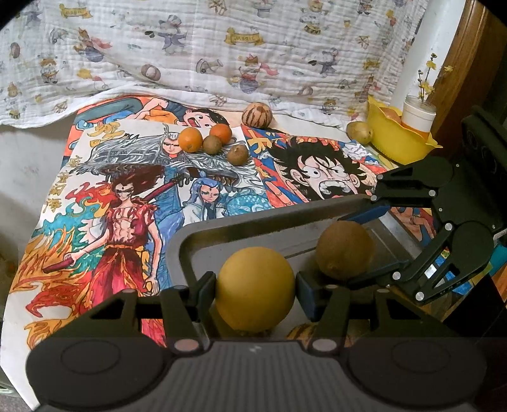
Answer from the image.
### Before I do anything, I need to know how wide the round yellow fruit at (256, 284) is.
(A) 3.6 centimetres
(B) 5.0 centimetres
B

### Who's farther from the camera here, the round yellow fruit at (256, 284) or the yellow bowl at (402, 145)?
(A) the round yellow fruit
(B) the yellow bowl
B

